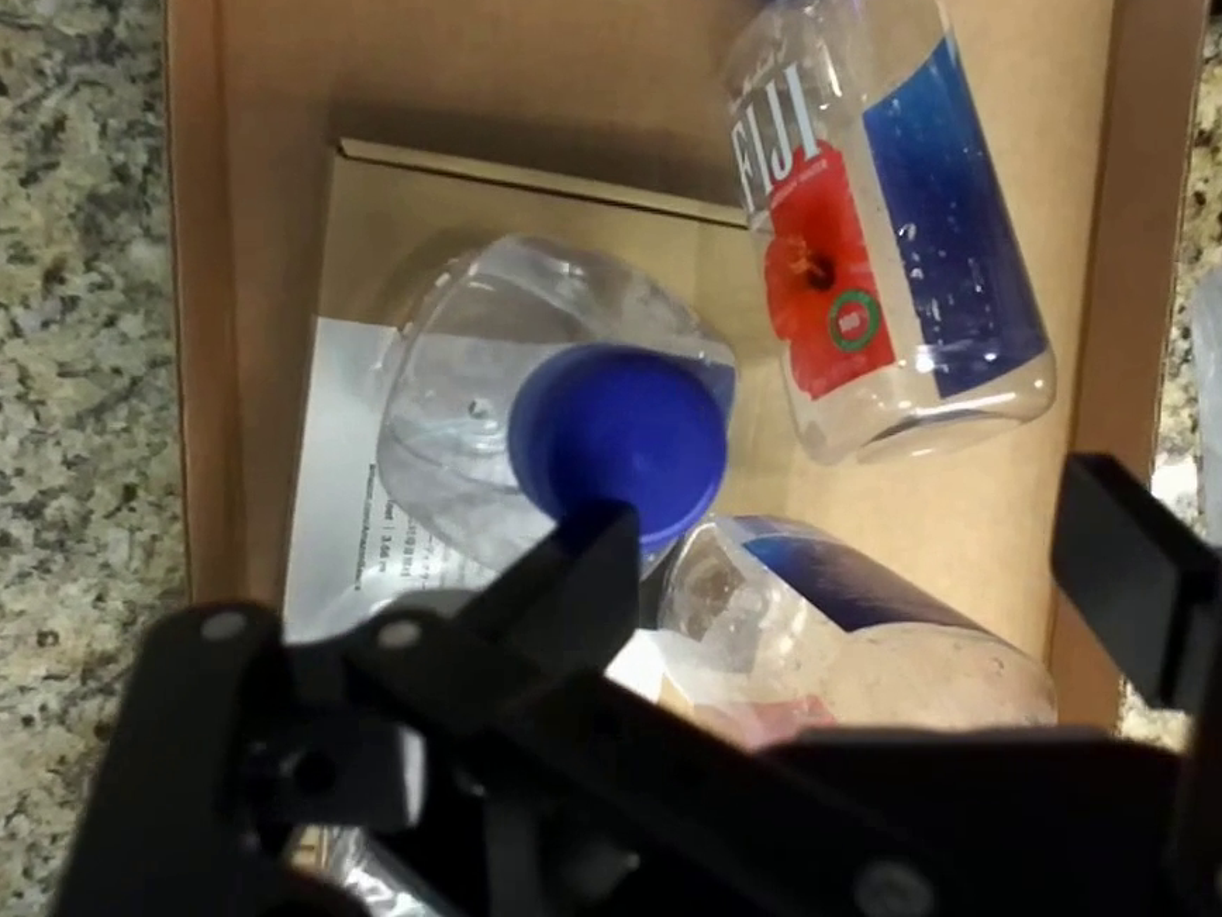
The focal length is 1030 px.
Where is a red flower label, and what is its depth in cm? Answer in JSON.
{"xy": [824, 302], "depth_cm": 27.7}
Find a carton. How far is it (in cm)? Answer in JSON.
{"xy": [499, 34], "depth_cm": 33.0}
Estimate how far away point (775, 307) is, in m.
0.302
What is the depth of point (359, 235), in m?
0.306
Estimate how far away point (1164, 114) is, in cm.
36.3
